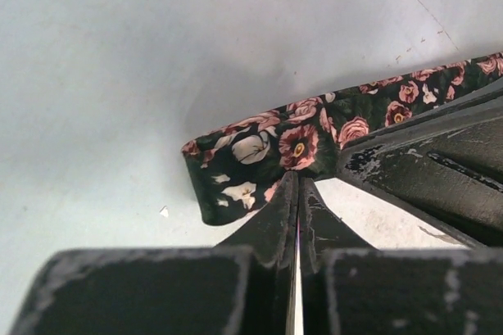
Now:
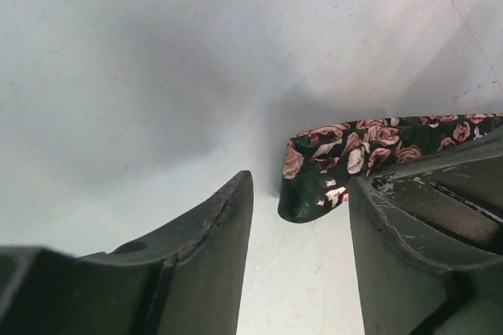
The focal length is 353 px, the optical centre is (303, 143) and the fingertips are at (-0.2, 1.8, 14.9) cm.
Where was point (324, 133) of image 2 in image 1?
[245, 125]
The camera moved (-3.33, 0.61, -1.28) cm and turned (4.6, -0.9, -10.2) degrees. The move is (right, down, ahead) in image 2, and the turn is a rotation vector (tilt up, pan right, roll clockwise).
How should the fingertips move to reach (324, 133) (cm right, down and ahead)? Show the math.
Same point in image 1: (245, 125)
Lens distortion: small
With the camera's turn undone = (245, 125) rotated by (-4.6, 0.9, 10.2) degrees = (252, 144)
Parallax in x = 252 - 324 = -72 px
Pixels from centre = 252 - 303 = -51 px
Depth = (focal length * move right - pixels from centre * move ahead) / parallax = (353 * (-3.33) - (-51) * (-1.28)) / (-72) = (-1175.49 - 65.28) / (-72) = -1240.77 / (-72) = 17.2 cm
Right of the camera = (x - centre x) * depth / focal length = (324 - 303) * 17.2 / 353 = 1.0 cm
Down from the camera = (y - centre y) * depth / focal length = (133 - 143) * 17.2 / 353 = -0.5 cm
Offset = (right, down, depth) - fingertips = (1.0, -0.5, 17.2) - (-0.2, 1.8, 14.9) = (1.2, -2.3, 2.3) cm
Would closing now pinch that exact spot? no
